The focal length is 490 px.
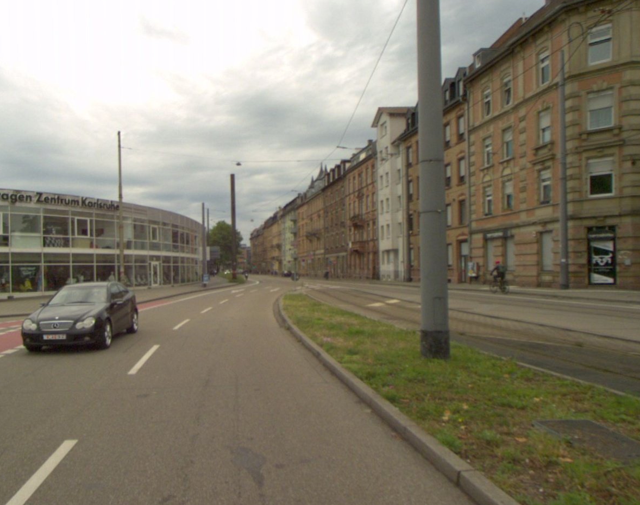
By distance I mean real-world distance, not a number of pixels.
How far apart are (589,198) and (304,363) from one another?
26207 millimetres

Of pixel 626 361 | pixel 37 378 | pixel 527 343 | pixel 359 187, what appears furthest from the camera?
pixel 359 187

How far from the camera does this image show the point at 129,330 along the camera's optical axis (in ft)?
40.2

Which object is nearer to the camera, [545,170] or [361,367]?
[361,367]

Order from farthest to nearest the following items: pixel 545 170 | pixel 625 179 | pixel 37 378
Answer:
pixel 545 170 > pixel 625 179 > pixel 37 378

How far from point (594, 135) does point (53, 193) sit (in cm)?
3254

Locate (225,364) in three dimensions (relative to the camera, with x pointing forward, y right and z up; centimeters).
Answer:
(860, -176, -199)

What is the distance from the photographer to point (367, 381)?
6774mm

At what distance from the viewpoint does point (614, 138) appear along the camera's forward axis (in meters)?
30.0

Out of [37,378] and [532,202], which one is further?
[532,202]

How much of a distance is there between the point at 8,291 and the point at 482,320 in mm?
29285

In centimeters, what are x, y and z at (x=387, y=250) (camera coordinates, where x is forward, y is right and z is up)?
(5789, 653, 18)

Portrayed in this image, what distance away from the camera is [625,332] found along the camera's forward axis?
13647 mm

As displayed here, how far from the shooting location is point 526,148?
34.8 meters

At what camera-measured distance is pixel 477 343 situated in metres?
11.4

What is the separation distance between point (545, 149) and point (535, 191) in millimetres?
2485

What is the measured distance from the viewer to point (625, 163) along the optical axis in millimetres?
29750

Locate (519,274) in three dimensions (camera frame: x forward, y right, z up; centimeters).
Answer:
(3550, 1205, -153)

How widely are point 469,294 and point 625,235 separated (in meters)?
7.80

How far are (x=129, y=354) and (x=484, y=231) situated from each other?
33622 millimetres

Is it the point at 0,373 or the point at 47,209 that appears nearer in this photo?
the point at 0,373

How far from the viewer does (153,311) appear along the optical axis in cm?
2133

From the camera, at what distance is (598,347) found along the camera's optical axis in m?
11.1
